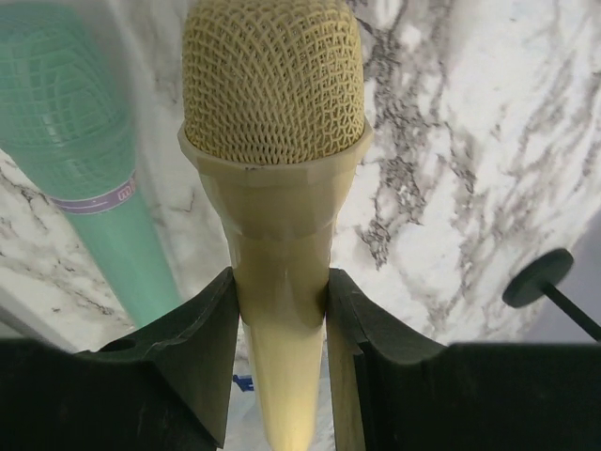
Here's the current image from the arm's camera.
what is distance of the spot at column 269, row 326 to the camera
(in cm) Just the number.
12

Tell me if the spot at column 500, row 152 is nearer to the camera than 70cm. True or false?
true

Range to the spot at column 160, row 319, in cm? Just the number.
9

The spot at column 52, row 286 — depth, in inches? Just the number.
8

